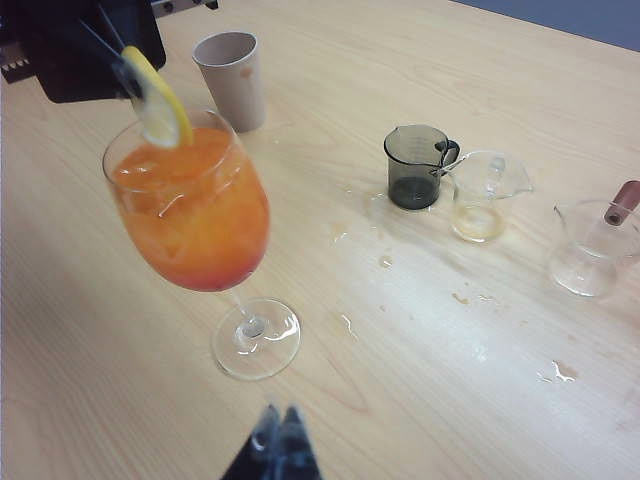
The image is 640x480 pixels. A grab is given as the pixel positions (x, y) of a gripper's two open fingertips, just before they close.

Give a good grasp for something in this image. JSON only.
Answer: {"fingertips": [[233, 304], [267, 346]]}

